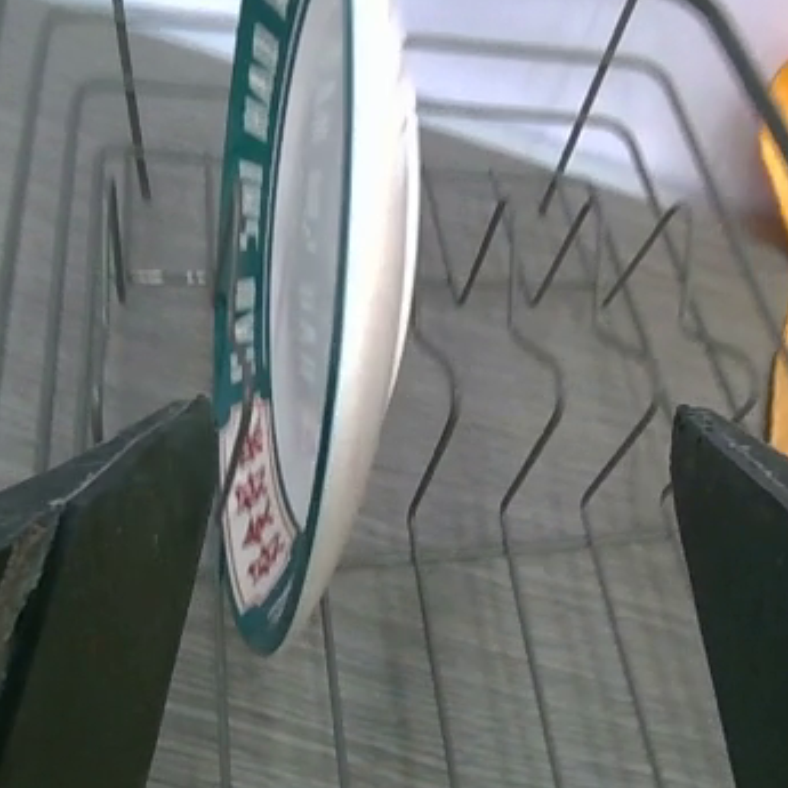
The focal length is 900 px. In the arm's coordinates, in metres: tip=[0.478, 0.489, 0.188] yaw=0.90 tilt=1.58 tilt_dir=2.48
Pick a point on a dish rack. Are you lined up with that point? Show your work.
Dish rack: at (633, 74)
Spot straight below the gripper: (338, 714)
Error right in the picture: about 0.108 m
Error up in the picture: about 0.281 m
Picture right, in the arm's axes = (cos(yaw), sin(yaw)) = (cos(0.90), sin(0.90)) = (0.622, 0.783)
Picture up, in the arm's axes = (-sin(yaw), cos(yaw)) = (-0.783, 0.622)
Move = error right * picture right + error up * picture up = 0.108 * (0.622, 0.783) + 0.281 * (-0.783, 0.622) = (-0.153, 0.259) m
New position = tip + move = (0.478, 0.489) + (-0.153, 0.259) = (0.325, 0.748) m
Distance to move = sqrt((-0.153)^2 + 0.259^2) = 0.301 m
Lined up (within 0.02 m)? 0.301 >= 0.02, so no
